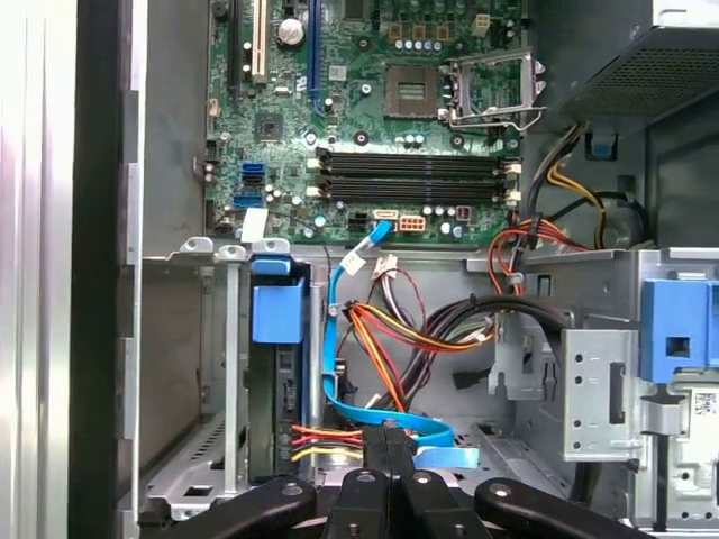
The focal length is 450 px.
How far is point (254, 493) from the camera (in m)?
0.105
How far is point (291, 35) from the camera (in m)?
0.338
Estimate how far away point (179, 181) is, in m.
0.298
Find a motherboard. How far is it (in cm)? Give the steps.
Location: (333, 134)
Opposite edges: (208, 118), (513, 124)
Span in the image = sqrt((513 - 208)^2 + (124 - 118)^2) = 305 px
Real span: about 23.5 cm
Depth = focal length * real span / span in the image = 450 * 23.5 / 305 = 34.7 cm
